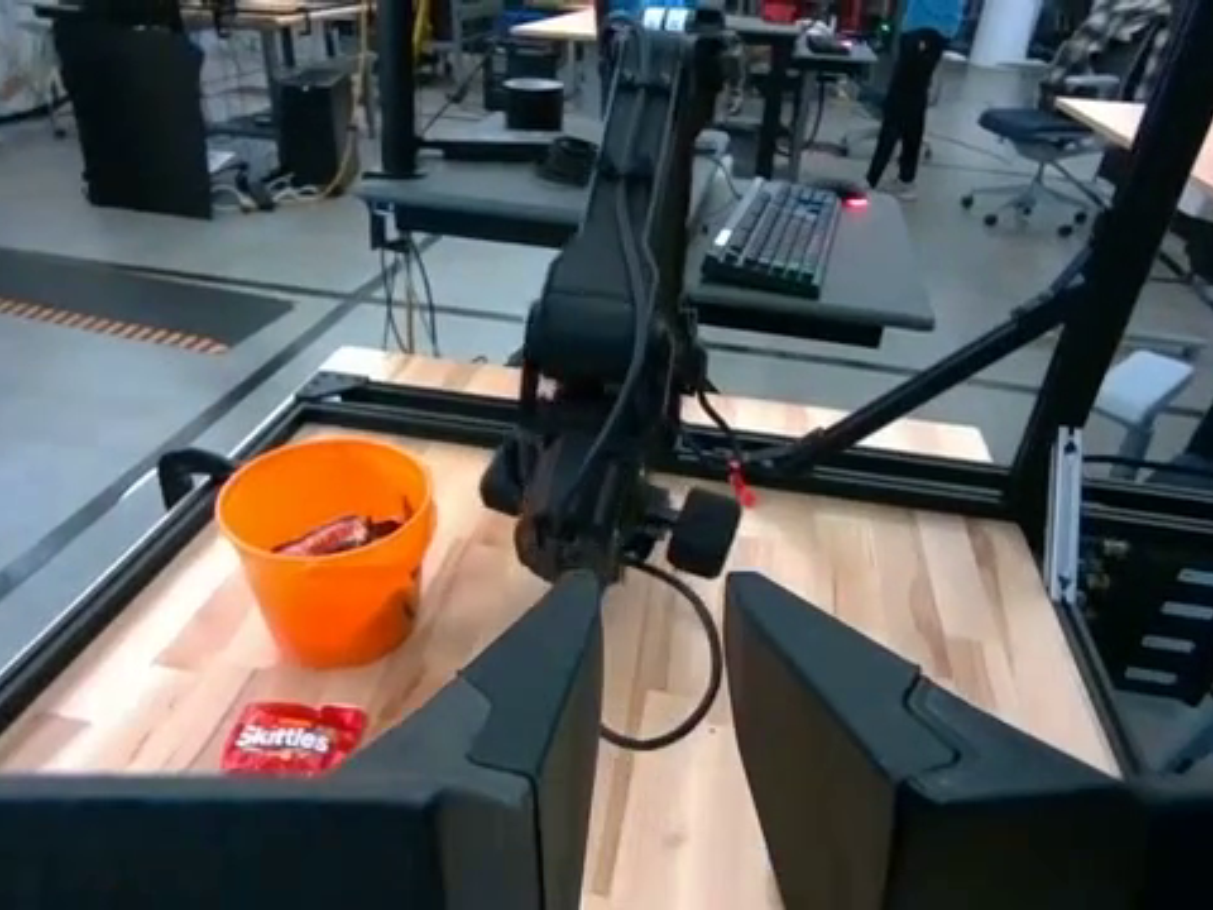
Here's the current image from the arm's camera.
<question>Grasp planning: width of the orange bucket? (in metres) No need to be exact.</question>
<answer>0.13</answer>
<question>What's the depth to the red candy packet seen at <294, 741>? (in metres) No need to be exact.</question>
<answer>0.52</answer>
